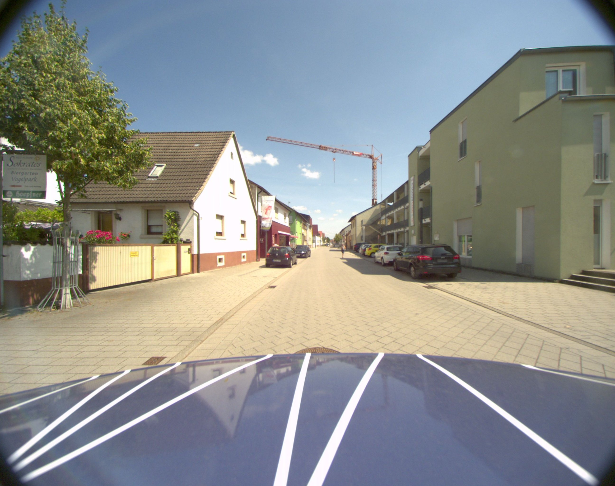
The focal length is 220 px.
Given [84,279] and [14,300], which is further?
[84,279]

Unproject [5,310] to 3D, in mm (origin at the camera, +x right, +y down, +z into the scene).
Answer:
(-7110, 1532, 5068)

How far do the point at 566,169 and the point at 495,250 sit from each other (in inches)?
161

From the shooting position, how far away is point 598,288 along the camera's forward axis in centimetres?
657

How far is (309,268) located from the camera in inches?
575

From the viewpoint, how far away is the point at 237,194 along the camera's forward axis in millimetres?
15059

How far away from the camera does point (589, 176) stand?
7.26 meters

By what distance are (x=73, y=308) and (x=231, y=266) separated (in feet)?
28.5

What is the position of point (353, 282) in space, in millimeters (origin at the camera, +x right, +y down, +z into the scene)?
(1908, 1595, 9172)

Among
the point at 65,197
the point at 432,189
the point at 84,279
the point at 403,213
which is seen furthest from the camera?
the point at 403,213

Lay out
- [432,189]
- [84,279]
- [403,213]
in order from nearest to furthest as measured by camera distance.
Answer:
[84,279] < [432,189] < [403,213]

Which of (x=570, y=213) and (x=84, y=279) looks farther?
(x=570, y=213)

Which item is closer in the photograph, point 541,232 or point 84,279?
point 84,279

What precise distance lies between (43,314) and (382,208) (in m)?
44.7

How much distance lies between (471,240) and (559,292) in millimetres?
6190

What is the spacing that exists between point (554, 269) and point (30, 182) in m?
15.2

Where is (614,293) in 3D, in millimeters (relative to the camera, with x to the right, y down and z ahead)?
(8686, 1353, 6127)

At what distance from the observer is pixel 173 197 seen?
10.5 m

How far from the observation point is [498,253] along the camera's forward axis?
33.1 ft

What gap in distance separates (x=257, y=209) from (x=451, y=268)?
1489 centimetres

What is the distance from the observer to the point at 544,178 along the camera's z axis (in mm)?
7934

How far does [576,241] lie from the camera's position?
730 cm

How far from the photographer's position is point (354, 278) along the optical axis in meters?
10.5
